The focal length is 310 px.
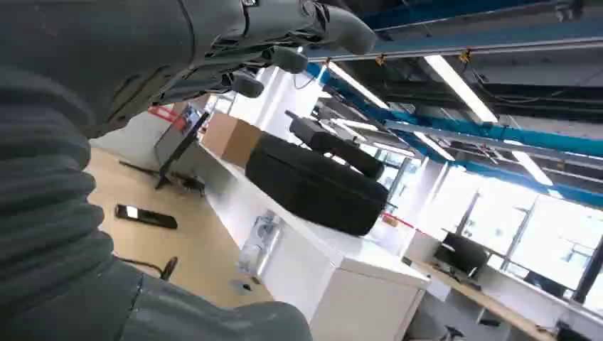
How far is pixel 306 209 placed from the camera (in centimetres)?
49.6
